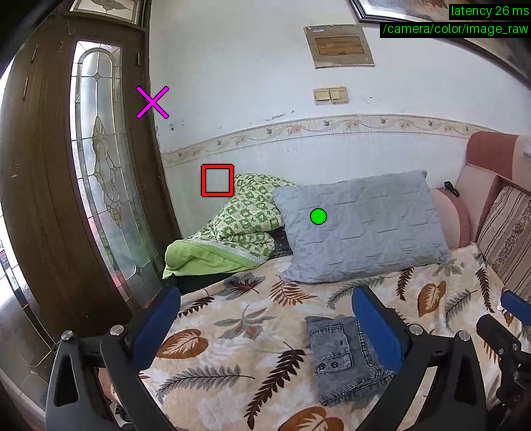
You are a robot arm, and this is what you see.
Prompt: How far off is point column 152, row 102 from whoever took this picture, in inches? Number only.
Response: 41.4

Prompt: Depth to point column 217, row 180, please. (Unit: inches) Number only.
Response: 46.9

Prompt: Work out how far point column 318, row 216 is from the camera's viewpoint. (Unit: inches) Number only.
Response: 28.2

